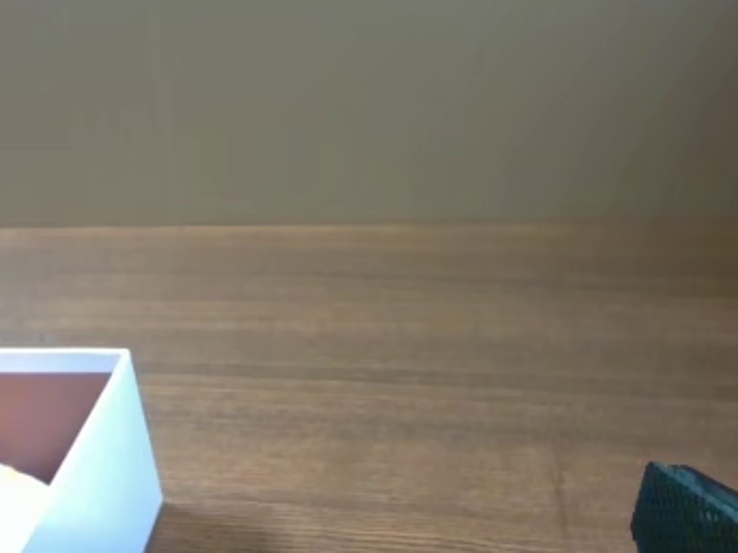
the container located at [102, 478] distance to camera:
27.5 cm.
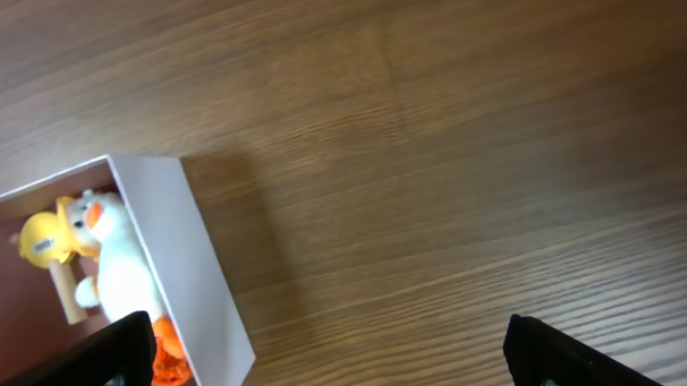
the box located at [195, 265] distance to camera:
28.0 cm.
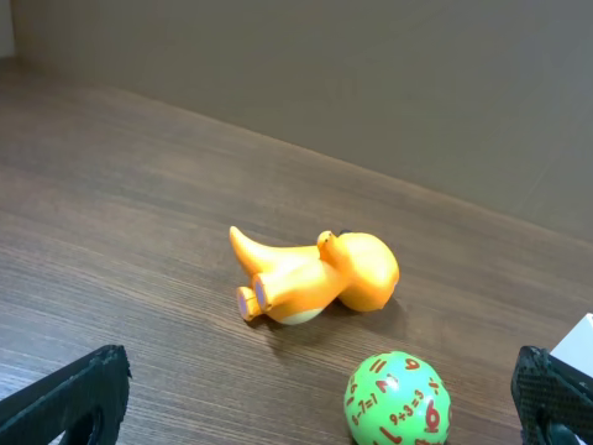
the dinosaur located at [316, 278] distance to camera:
29.8 cm.
